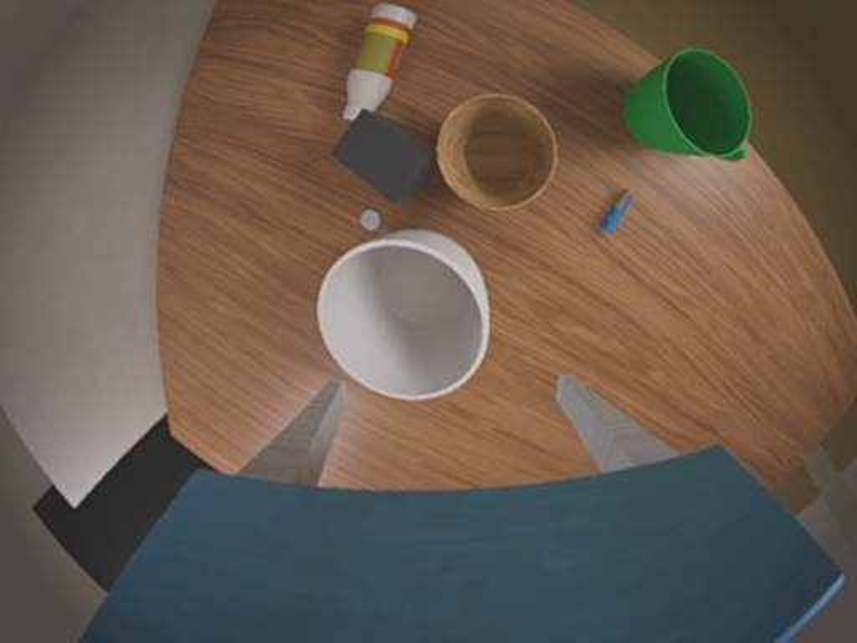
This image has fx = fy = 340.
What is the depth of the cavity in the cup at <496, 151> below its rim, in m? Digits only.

0.078

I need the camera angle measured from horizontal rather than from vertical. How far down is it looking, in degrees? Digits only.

62

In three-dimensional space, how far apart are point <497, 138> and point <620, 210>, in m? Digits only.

0.140

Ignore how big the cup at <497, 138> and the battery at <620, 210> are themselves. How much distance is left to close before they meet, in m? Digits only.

0.090

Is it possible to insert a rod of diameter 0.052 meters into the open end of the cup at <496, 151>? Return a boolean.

true

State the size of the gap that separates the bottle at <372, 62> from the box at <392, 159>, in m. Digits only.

0.012

